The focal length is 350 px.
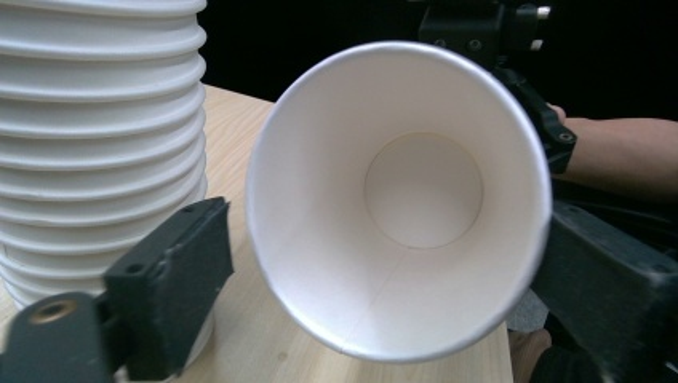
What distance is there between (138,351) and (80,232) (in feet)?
0.29

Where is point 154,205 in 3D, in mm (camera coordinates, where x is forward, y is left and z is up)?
(136, 73, -5)

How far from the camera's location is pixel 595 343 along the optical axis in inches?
2.56

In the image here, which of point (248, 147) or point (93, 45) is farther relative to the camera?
point (248, 147)

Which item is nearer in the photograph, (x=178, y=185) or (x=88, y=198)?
(x=88, y=198)

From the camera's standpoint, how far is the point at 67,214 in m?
0.12

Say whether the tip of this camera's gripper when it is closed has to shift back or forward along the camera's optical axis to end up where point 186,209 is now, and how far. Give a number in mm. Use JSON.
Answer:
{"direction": "back", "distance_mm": 29}

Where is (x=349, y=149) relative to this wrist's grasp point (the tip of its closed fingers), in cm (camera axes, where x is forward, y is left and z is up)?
(2.4, 0.6, 2.4)

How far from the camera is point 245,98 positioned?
1.904 feet

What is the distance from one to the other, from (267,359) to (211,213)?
0.17 metres

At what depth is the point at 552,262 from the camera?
0.250 ft

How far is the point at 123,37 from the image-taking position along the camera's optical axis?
0.354ft

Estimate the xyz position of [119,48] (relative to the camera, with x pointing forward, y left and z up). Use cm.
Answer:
(10.7, 6.8, 4.5)

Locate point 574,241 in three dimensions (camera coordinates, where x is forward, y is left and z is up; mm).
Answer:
(70, -48, -10)

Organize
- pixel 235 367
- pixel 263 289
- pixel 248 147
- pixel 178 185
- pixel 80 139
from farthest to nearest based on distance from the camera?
pixel 248 147 > pixel 263 289 > pixel 235 367 > pixel 178 185 > pixel 80 139

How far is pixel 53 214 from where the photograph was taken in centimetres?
12.3

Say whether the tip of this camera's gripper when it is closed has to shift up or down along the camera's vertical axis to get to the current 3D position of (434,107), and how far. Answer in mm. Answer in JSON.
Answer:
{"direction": "up", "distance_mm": 37}

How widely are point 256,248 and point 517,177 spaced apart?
0.273ft

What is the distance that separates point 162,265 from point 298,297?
0.06 m

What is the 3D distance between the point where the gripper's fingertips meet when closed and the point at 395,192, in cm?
4.8

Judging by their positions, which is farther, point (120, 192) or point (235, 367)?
point (235, 367)

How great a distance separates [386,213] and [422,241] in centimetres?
2.1

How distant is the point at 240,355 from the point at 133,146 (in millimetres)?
156

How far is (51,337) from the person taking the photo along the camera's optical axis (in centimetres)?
5.4

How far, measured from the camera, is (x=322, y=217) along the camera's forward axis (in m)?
0.14

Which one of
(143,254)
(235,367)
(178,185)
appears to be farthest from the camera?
(235,367)

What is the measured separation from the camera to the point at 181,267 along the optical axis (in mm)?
69
